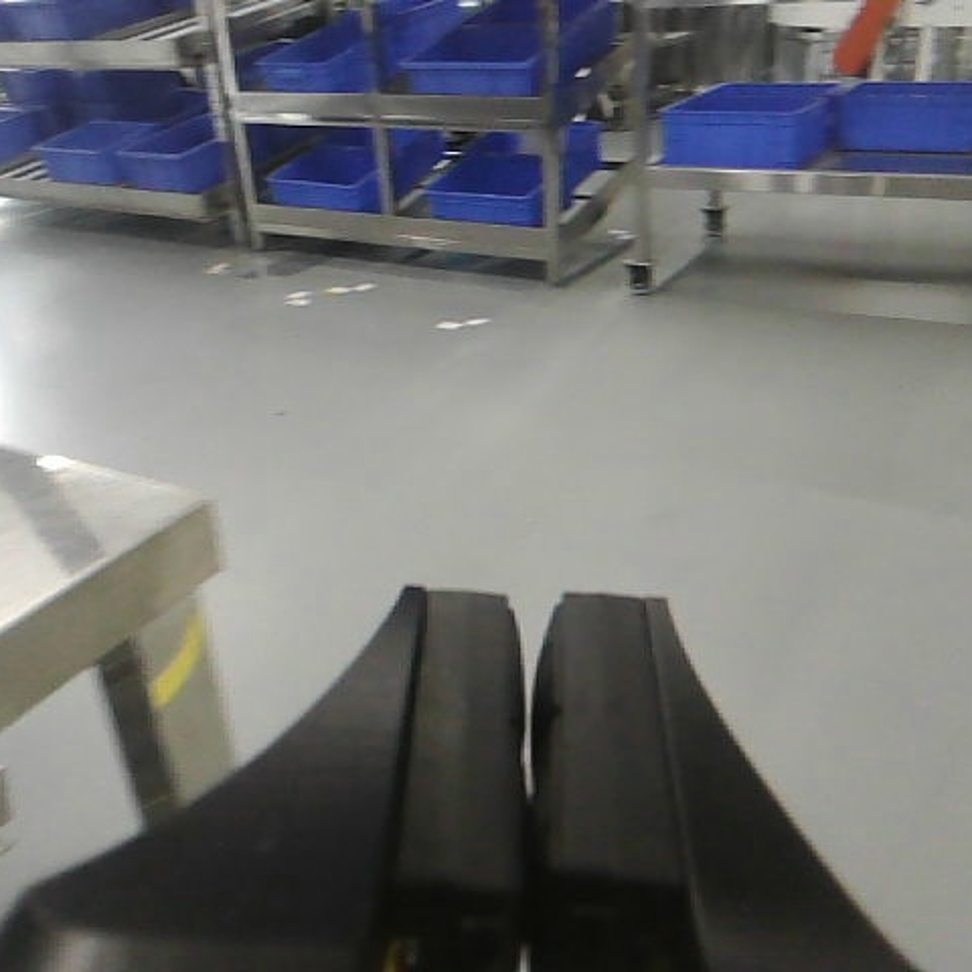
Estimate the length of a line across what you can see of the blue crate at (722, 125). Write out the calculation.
Physical span ≈ 47.0 cm
Opposite edges: (663, 125), (829, 125)
Span in the image = 829 - 663 = 166 px
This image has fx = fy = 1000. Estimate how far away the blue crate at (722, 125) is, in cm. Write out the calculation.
Depth = focal length * physical span / span in the image = 1000 * 47.0 / 166 = 283.1 cm
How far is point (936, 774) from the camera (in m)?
1.279
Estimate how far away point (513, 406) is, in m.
2.352
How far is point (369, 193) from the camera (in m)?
3.408
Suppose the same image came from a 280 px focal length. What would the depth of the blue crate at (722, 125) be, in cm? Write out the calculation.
Depth = focal length * physical span / span in the image = 280 * 47.0 / 166 = 79.3 cm
